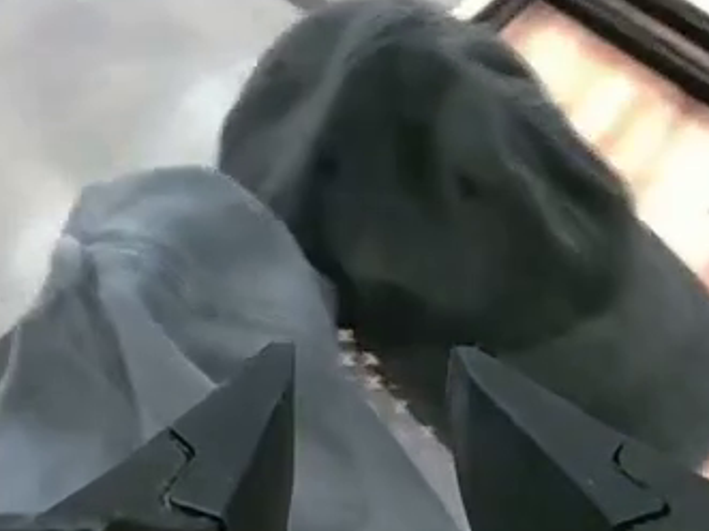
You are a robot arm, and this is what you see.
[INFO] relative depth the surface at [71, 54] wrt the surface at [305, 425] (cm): 138.7
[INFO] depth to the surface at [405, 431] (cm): 30.6
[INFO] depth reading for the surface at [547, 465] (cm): 7.2
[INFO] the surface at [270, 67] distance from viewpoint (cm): 32.0
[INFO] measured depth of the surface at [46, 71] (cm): 159.9
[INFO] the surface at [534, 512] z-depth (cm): 7.6
